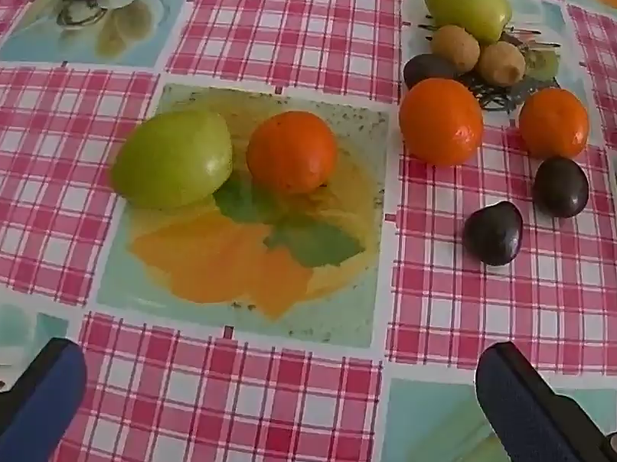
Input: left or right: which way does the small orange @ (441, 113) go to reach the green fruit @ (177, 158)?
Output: Left.
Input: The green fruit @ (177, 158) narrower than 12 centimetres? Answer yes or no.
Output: Yes.
